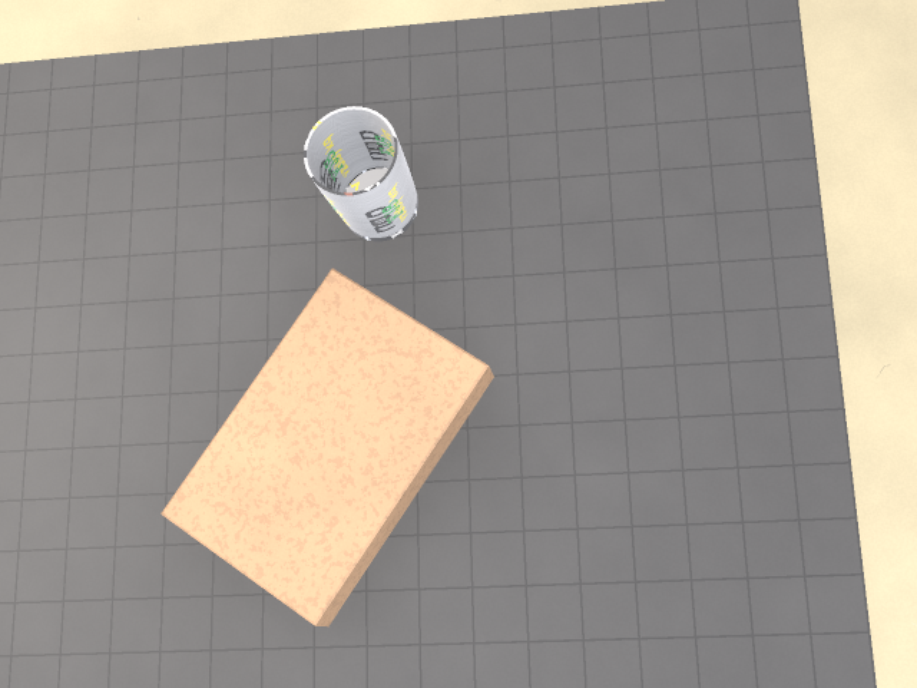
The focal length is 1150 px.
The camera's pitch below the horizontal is 74 degrees.
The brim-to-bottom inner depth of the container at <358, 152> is 4.6cm.
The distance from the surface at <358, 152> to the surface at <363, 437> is 10.4cm.
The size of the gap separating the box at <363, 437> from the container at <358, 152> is 1.7cm.
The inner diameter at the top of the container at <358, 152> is 3.0cm.
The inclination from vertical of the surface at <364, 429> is 90 degrees.
